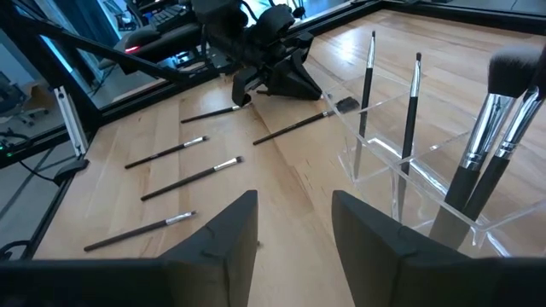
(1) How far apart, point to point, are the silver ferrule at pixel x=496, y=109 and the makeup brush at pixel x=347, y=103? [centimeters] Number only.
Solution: 23.1
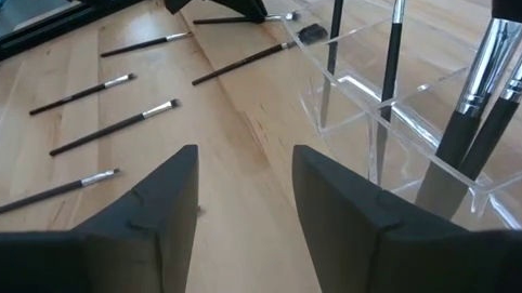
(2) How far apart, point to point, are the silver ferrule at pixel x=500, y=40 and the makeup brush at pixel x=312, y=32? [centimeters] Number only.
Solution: 23.1
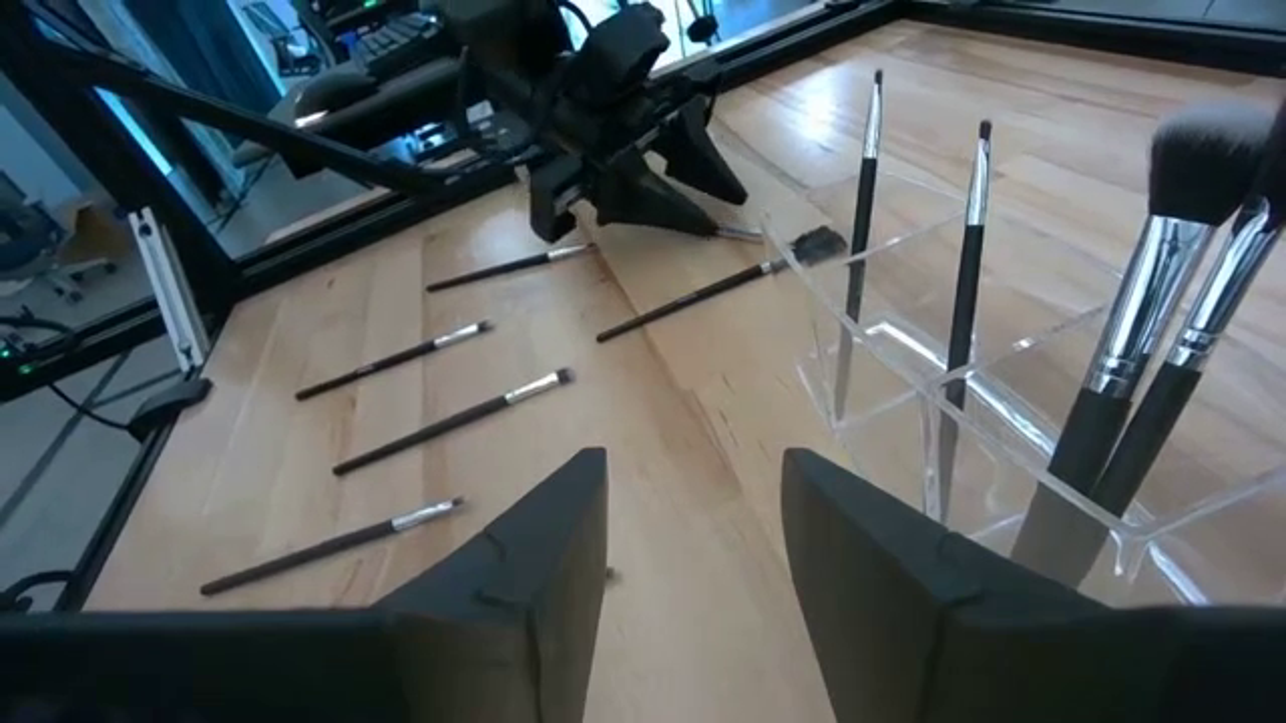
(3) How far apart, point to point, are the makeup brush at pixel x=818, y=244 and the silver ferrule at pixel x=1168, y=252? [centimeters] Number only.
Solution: 23.0
